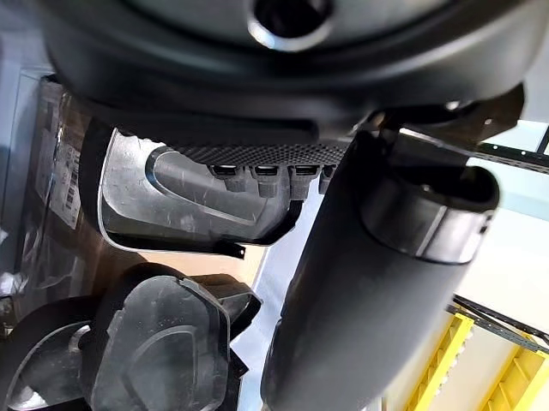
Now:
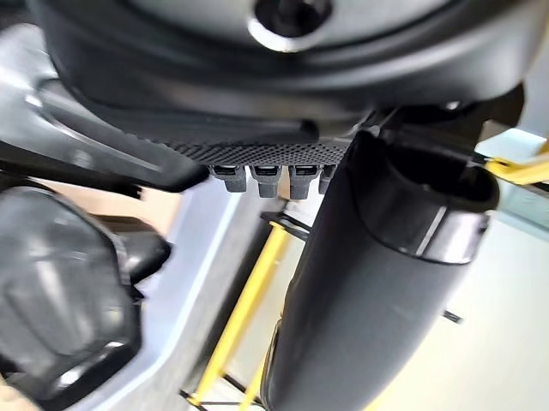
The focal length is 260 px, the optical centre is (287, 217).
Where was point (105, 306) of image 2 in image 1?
[205, 372]
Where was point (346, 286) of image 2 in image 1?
on the gripper
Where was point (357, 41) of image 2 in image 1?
on the gripper
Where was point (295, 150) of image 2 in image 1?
on the gripper
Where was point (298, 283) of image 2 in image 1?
on the gripper
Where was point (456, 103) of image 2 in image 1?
on the gripper
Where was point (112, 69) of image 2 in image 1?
on the gripper
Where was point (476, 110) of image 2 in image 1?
on the gripper
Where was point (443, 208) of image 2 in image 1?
on the gripper
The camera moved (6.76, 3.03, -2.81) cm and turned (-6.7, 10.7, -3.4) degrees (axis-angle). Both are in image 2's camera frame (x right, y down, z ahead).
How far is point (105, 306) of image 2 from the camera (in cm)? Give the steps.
Match in image 1: (205, 372)
Lens distortion: small
Without the rotation = (205, 372) rotated by (6.7, -10.7, 3.4) degrees = (146, 337)
Disparity in x = 146 - 105 = 41 px
Pixels from centre = 146 - 287 = -141 px
Depth = (focal length · move right - pixels from centre · move ahead) / disparity = (260 · 6.76 - (-141) · (-2.81)) / 41 = (1757.6 - 396.21) / 41 = 1361.39 / 41 = 33.2 cm
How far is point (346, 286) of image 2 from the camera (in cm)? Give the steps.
Match in image 1: it moves with the camera, so can't triangulate
Depth ≈ 6.2 cm
